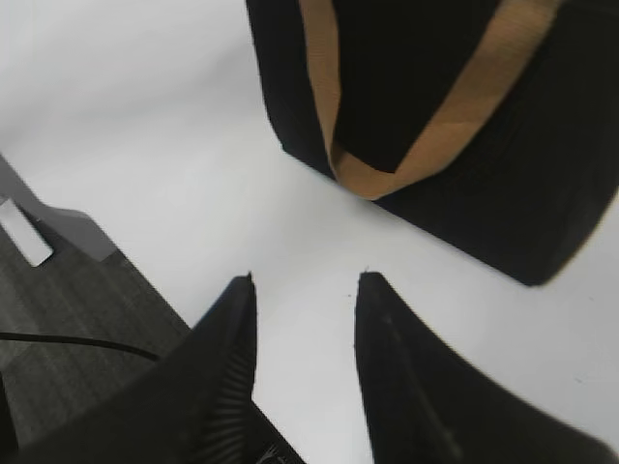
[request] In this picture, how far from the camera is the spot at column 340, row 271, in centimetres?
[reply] 36.0 cm.
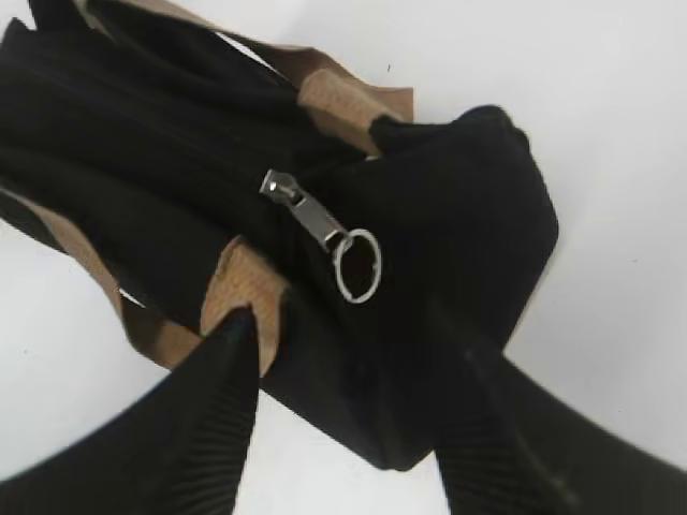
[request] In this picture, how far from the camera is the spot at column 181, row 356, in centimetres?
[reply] 28.6 cm.
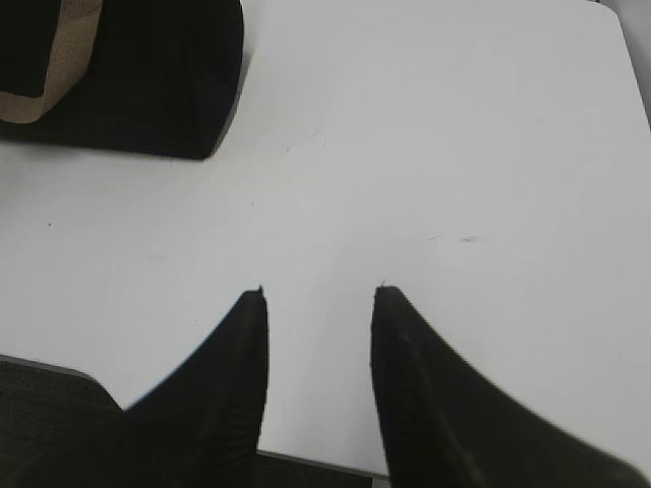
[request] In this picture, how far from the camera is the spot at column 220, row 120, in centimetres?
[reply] 42.2 cm.
